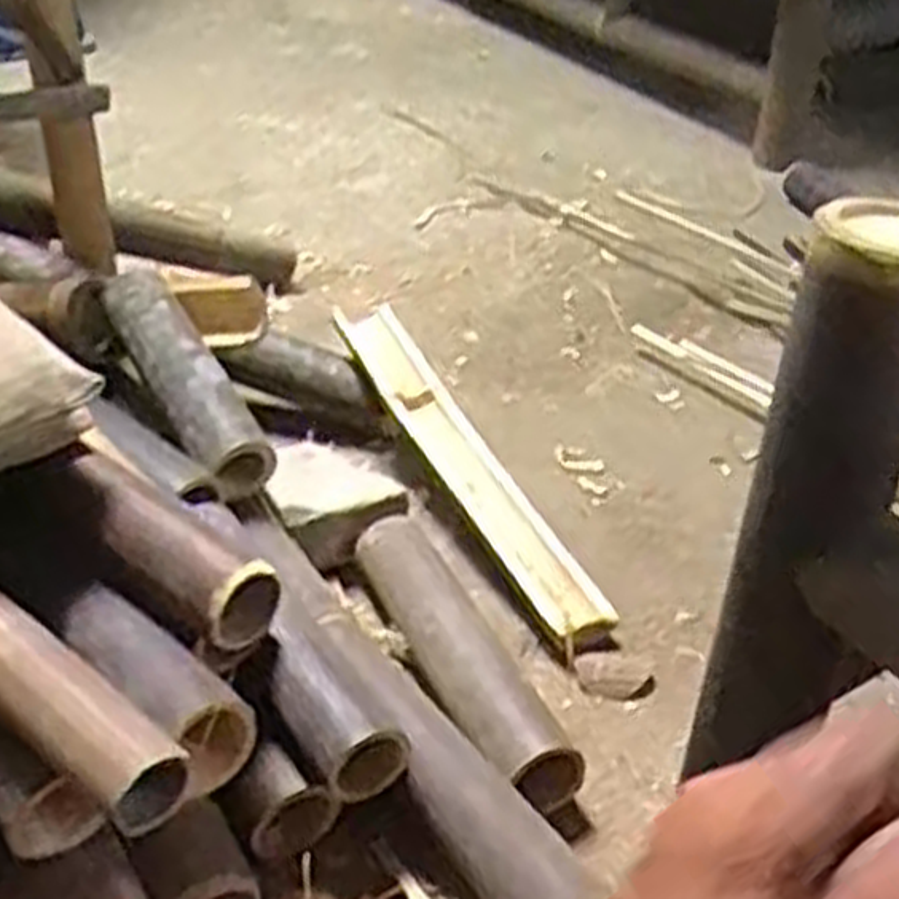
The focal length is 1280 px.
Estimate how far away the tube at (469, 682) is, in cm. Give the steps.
Endpoints: (370, 525), (563, 806)
Physical size ~ 27.2 cm
Apparent size = sqrt((563 - 370)**2 + (806 - 525)**2) = 341 px
Depth = focal length * physical size / apparent size = 1280 * 27.2 / 341 = 102.1 cm
